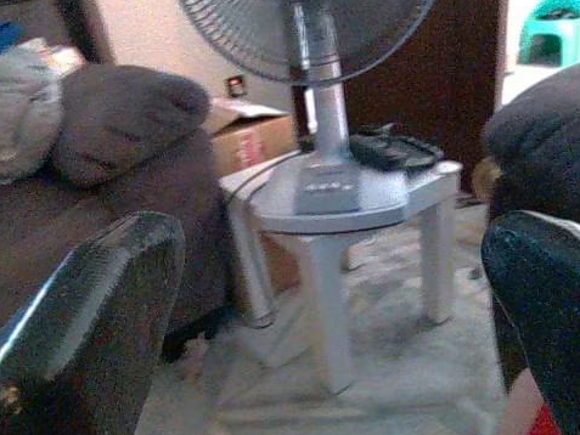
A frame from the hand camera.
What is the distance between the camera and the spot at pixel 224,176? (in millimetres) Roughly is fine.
Roughly 1061mm
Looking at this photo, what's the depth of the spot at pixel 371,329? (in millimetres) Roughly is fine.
Roughly 1055mm
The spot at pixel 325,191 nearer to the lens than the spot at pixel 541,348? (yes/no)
No
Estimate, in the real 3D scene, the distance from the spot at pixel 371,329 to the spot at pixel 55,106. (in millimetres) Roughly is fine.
Roughly 753mm
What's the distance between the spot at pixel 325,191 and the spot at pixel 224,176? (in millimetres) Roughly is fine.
Roughly 347mm
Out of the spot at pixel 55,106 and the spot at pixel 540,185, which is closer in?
The spot at pixel 540,185
